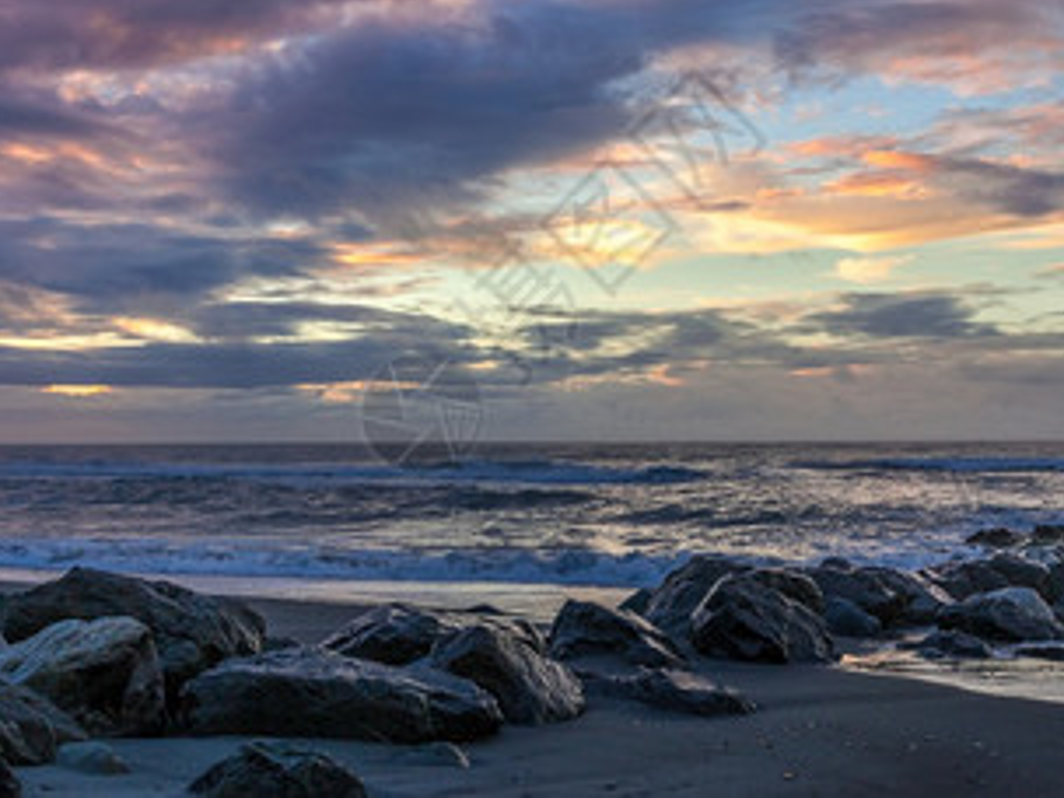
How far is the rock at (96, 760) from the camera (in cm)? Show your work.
Opposite edges: (56, 755), (129, 767)
True size ~ 28.1 cm
Size in the image = sqrt((129 - 56)**2 + (767 - 755)**2) = 74 px
Focal length ~ 1230 px
Depth = focal length * true size / size in the image = 1230 * 28.1 / 74 = 467.1 cm
